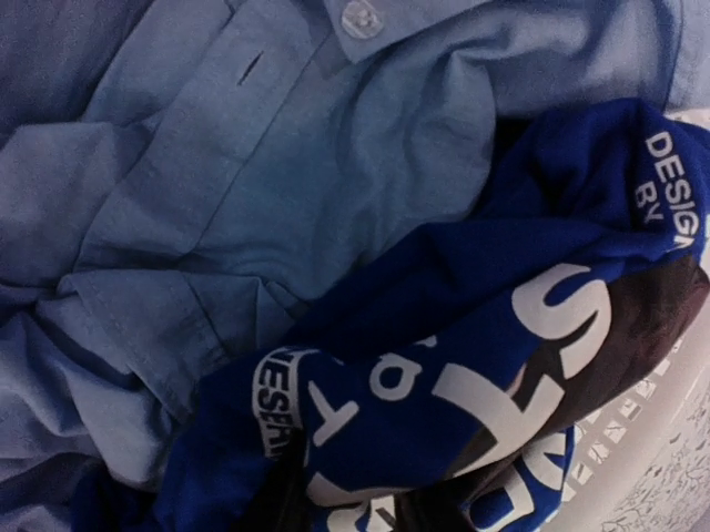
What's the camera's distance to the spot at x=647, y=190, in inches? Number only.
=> 3.0
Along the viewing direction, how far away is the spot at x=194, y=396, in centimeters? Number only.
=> 10.4
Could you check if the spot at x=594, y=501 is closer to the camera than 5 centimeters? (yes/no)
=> no
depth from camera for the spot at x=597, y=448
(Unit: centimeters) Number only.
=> 11.2
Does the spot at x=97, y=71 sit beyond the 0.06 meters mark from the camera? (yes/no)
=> yes
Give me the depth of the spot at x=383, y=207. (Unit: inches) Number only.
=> 4.0
